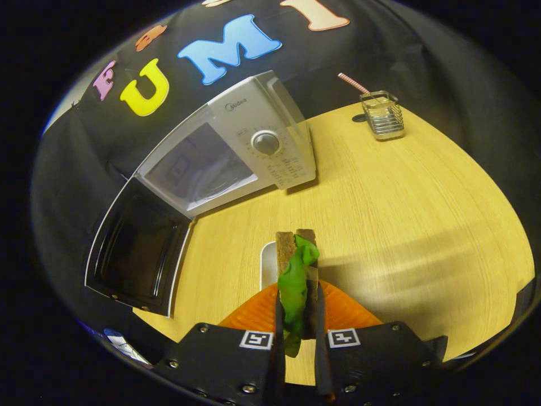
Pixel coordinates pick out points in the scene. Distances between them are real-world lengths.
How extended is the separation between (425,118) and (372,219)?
0.670 metres

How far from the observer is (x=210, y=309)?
0.954 feet

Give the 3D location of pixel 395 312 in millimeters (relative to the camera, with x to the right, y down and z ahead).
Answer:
(139, 148, 140)

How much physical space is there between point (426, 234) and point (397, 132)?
27.7 centimetres

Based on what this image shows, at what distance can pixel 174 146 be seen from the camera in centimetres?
31.7

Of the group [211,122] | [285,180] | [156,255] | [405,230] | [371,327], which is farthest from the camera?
[156,255]

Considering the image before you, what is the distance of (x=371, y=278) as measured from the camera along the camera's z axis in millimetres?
188

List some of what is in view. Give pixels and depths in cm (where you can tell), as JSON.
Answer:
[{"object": "pale wooden tabletop", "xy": [413, 225], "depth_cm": 19.6}, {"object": "white dial microwave", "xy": [227, 152]}]

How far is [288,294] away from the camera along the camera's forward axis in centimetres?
10.1

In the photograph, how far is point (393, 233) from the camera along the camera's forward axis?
8.23 inches

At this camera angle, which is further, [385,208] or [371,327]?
[385,208]

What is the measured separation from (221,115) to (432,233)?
1.182 ft

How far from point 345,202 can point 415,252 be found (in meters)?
0.149

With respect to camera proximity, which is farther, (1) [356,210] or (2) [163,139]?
(2) [163,139]

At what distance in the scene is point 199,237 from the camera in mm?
470

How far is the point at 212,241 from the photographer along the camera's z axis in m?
0.425

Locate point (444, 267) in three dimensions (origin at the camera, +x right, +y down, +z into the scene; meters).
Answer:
(0.207, 0.089, 0.135)

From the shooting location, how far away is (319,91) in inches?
21.39
